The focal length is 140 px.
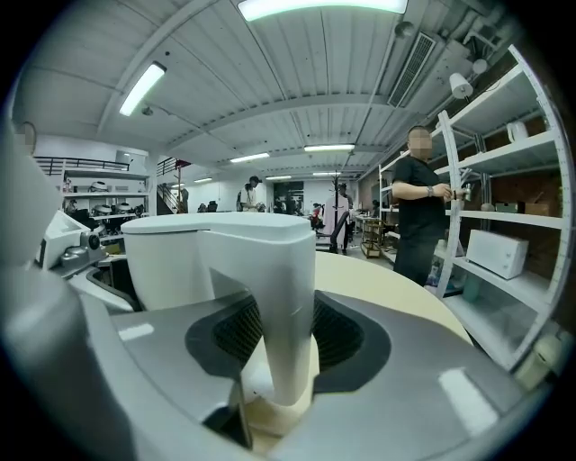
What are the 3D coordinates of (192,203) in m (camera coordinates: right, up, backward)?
(-4.074, 0.993, -5.026)

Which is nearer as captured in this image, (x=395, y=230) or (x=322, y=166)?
(x=395, y=230)

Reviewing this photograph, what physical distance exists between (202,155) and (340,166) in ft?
15.870

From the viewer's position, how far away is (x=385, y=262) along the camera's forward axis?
7.428 ft

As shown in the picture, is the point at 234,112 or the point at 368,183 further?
the point at 368,183

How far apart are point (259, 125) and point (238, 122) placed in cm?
62.4

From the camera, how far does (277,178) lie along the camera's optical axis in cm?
467.8

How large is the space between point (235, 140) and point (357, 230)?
5177mm

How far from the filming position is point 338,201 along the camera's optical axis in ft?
8.064

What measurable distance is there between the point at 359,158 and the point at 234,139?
3.959 meters

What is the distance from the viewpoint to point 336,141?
3.325 m

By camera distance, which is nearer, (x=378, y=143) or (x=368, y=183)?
(x=378, y=143)

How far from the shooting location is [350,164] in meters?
4.429

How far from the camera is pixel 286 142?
353.5 cm

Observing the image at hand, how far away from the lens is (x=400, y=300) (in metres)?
0.290

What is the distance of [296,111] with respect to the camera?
2191mm

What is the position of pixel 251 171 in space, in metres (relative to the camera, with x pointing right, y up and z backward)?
(-1.263, 1.916, -4.388)
